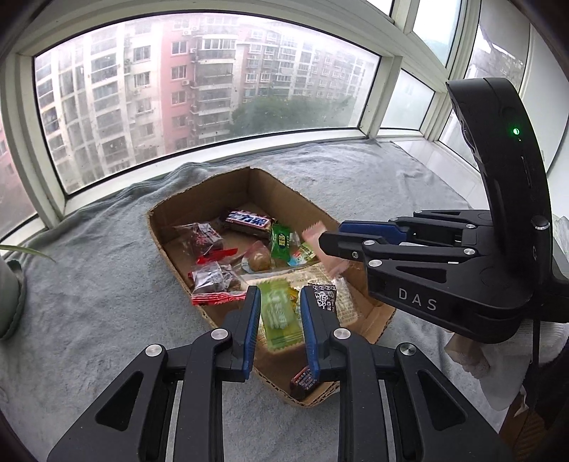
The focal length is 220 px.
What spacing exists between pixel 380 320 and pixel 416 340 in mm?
98

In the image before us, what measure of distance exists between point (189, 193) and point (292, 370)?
9.28 inches

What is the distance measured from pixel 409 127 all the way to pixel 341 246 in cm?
115.8

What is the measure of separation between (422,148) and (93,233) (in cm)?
121.0

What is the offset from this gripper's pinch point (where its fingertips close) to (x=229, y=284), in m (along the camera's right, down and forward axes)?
(-0.044, 0.008, 0.056)

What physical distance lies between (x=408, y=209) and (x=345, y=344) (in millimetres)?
448

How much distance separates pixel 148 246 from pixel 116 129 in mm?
223

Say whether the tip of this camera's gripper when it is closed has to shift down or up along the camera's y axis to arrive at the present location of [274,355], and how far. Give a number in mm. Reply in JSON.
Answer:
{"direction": "down", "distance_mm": 69}

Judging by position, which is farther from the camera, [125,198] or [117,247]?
[125,198]

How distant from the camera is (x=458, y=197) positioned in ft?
1.80

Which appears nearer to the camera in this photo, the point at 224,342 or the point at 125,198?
the point at 224,342

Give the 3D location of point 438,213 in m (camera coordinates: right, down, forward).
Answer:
(0.124, -0.018, 0.139)

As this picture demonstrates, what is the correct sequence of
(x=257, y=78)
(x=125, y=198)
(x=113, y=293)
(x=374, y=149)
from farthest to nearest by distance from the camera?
(x=374, y=149)
(x=257, y=78)
(x=125, y=198)
(x=113, y=293)

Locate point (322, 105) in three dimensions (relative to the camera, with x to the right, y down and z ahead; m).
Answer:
(0.113, -0.356, 0.513)

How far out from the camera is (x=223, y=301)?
0.17 m

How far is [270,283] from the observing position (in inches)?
7.67

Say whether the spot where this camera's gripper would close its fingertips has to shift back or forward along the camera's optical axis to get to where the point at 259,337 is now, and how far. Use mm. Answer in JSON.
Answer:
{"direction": "forward", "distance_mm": 44}

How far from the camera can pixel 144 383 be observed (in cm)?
4.5

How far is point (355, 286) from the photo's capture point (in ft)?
0.86

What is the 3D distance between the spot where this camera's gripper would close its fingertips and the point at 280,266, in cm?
13.6

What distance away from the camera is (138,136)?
12.03 inches

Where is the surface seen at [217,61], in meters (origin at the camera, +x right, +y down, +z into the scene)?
(-0.114, -0.317, 0.291)

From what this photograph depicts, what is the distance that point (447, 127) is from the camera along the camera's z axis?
0.93m

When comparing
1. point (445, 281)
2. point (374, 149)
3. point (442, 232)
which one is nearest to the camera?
point (445, 281)

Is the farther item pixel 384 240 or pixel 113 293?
pixel 113 293

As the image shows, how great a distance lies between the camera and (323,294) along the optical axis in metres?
0.20

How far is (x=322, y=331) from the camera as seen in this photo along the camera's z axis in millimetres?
79
